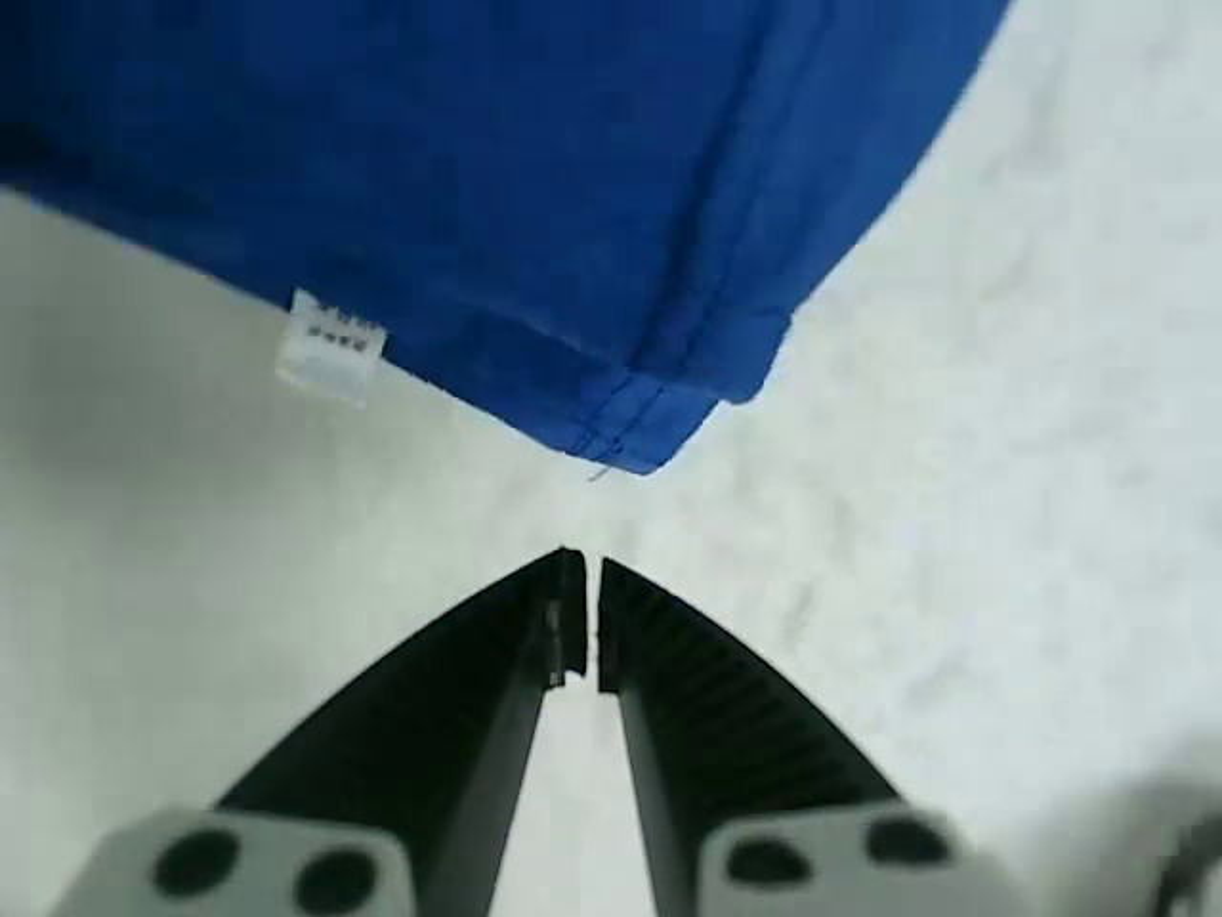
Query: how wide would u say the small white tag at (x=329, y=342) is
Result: ~1.6 cm
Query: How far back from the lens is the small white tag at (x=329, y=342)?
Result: ~15.0 cm
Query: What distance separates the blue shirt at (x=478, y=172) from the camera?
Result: ~13.7 cm
